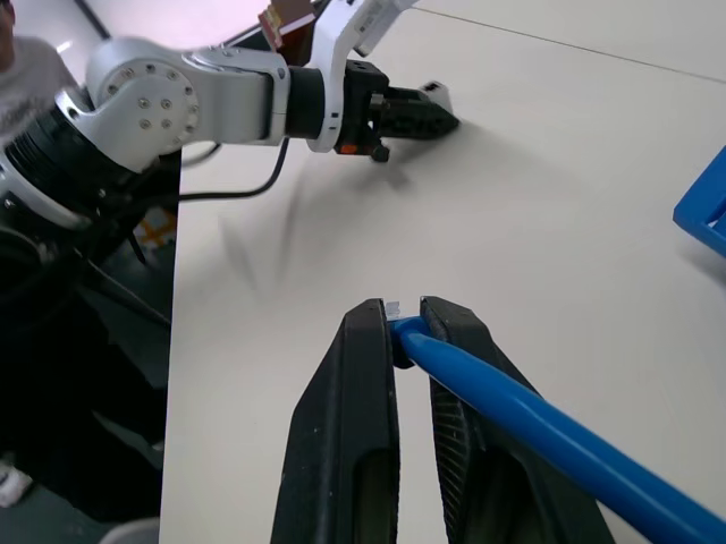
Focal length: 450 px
Measured from the camera, the spot at 183,353 is 11 inches away.
Measured from the camera, the spot at 347,196 is 13 inches away.
Measured from the camera, the spot at 332,67 is 11 inches away.
